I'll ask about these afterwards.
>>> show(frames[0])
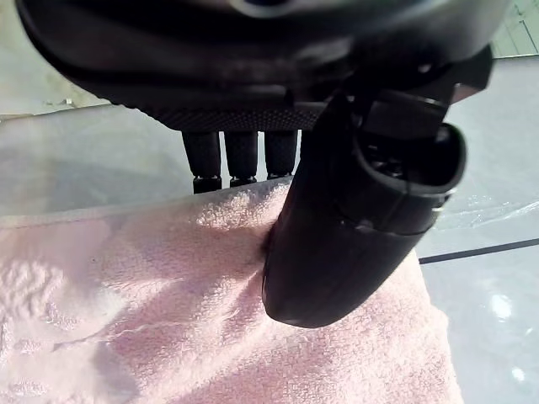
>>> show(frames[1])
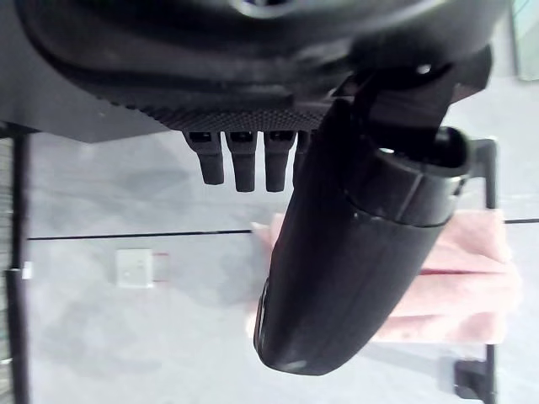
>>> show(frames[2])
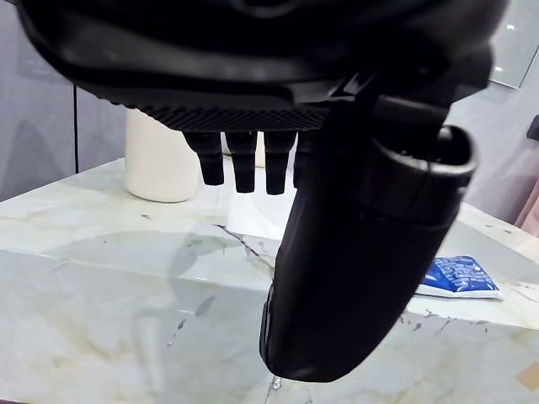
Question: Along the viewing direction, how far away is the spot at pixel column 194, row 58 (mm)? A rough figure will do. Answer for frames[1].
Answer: 45

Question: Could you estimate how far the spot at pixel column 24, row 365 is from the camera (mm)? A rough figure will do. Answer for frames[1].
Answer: 651

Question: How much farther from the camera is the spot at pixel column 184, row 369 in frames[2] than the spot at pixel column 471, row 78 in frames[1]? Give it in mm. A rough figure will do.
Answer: 125

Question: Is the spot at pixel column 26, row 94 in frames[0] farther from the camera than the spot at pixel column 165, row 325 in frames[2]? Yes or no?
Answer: yes

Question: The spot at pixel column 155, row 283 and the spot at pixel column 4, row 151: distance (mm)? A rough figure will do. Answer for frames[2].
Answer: 706

